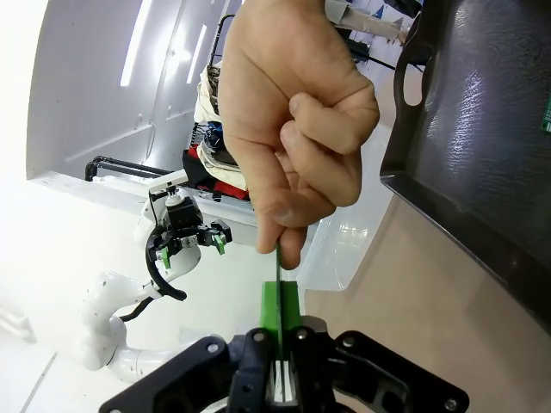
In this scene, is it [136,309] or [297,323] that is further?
[136,309]

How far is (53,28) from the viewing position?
1371 mm

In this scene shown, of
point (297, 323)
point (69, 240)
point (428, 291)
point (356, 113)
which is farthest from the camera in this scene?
point (69, 240)

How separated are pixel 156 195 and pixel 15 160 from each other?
1.922 m

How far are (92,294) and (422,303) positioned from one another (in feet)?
2.467

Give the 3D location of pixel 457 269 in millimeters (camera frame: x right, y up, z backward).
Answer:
(186, -58, -278)

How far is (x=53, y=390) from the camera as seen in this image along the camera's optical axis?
2020 millimetres

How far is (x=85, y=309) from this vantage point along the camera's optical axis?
69.2 cm

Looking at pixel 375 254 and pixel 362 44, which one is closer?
pixel 375 254

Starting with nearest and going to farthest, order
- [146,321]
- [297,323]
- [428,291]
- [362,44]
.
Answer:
[297,323], [428,291], [146,321], [362,44]

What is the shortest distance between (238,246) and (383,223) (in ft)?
4.561

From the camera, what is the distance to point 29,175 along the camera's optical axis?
5.459ft

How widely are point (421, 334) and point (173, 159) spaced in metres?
5.535

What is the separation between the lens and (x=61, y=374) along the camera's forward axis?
7.254 ft

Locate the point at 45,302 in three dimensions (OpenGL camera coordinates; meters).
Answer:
(-2.012, -0.777, -2.100)

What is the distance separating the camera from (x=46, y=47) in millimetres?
1387

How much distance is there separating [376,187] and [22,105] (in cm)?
214.5

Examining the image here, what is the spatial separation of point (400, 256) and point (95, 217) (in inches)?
74.26

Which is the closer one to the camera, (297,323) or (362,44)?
(297,323)

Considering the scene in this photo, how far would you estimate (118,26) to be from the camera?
217.1cm

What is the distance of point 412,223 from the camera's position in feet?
1.286

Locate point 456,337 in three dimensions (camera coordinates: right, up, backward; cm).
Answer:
(17.3, -11.9, -24.6)

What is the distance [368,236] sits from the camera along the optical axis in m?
0.490
